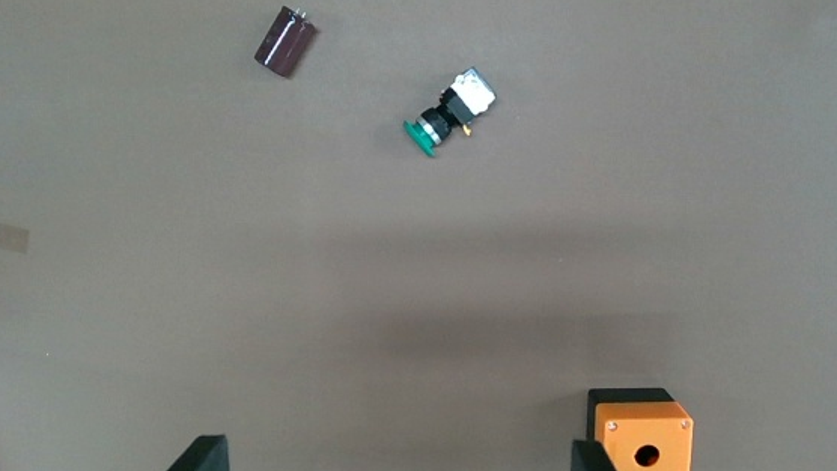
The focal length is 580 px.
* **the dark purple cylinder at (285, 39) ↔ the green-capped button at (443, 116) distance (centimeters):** 14.5
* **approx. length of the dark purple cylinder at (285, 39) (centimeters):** 5.2
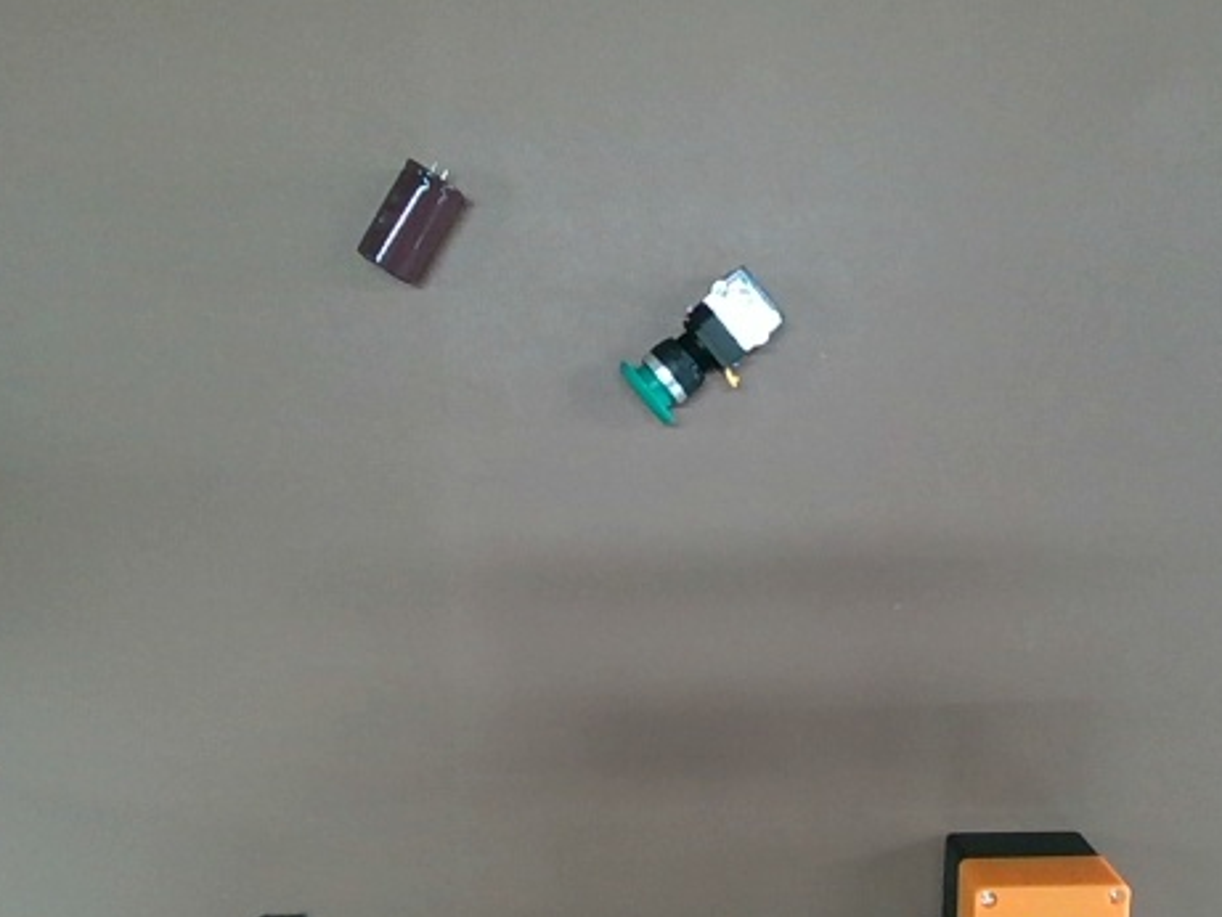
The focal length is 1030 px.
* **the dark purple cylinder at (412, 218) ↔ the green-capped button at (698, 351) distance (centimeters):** 14.8
